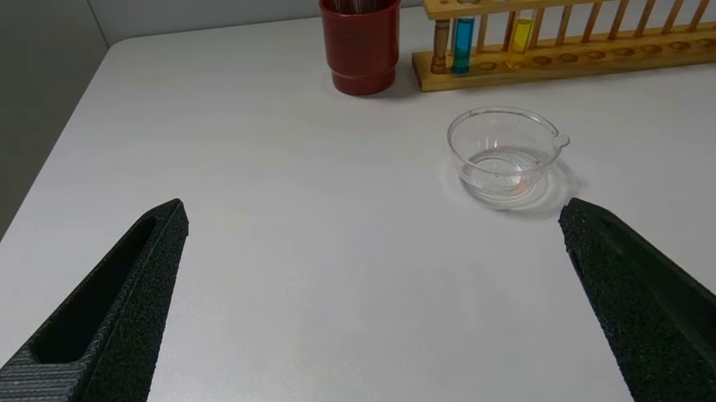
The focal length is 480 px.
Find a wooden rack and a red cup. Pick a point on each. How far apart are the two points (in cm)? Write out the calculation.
Wooden rack: pixel (640, 48), depth ≈ 50.6 cm
Red cup: pixel (360, 35), depth ≈ 46.5 cm
Gap in the image plane ≈ 29.7 cm
Depth gap = 50.6 − 46.5 = 4.1 cm
Distance = √(gap in the image plane² + depth gap²) = √(29.7² + 4.1²) = 30.0 cm
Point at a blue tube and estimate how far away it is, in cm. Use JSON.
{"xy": [464, 24], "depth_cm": 47.6}
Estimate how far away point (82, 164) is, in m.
0.474
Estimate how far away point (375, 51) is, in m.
0.480
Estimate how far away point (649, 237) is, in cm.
35.1
